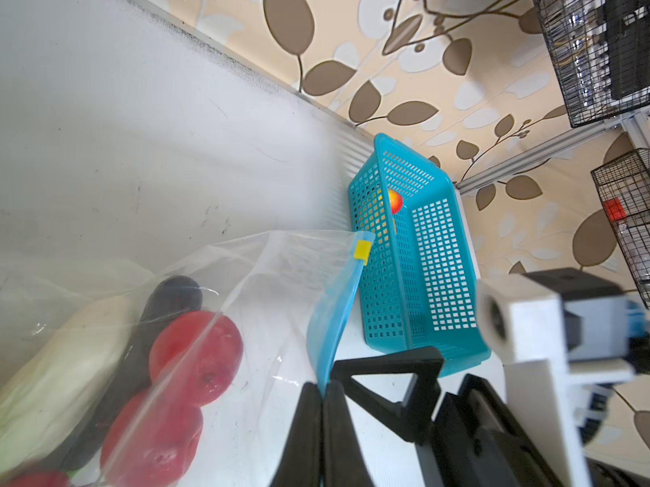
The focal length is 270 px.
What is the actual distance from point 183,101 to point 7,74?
15.3 cm

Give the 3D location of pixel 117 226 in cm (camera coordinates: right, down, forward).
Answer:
(-20.6, -1.6, 26.6)

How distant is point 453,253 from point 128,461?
563mm

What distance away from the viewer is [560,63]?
334mm

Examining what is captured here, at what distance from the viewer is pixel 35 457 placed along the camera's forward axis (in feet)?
0.54

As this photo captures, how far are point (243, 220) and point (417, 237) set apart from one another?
41.0cm

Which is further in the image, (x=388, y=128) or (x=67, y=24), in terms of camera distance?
(x=388, y=128)

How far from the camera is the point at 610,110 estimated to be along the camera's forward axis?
1.364 ft

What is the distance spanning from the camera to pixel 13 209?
0.22m

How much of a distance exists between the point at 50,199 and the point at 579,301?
0.37m

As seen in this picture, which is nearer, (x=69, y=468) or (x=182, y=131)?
(x=69, y=468)

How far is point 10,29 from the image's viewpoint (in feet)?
0.83

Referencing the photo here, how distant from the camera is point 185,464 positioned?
18.4cm

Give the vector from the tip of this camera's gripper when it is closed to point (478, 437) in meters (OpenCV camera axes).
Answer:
(0.088, 0.052, 0.060)

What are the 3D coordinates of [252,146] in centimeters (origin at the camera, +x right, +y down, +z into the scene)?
(-10.9, -13.5, 40.3)

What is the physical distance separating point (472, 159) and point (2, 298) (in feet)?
3.16

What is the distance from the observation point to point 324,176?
488 millimetres

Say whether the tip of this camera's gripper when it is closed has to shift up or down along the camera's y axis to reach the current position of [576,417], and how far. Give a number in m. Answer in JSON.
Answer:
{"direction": "down", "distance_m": 0.024}

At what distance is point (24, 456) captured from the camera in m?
0.16

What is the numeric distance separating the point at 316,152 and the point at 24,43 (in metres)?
0.36

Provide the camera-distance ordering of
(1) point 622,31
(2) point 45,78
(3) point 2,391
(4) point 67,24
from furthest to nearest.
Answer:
(1) point 622,31
(4) point 67,24
(2) point 45,78
(3) point 2,391

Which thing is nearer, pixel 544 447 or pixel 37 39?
pixel 544 447

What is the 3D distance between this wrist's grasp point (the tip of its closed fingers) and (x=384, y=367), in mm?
107

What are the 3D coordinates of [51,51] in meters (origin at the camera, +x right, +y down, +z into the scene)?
(-0.277, -0.182, 0.271)

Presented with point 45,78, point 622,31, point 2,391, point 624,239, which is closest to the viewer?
point 2,391

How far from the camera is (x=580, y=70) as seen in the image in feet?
1.14

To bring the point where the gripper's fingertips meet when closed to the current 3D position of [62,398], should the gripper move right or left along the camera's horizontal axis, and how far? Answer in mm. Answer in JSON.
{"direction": "left", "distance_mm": 172}
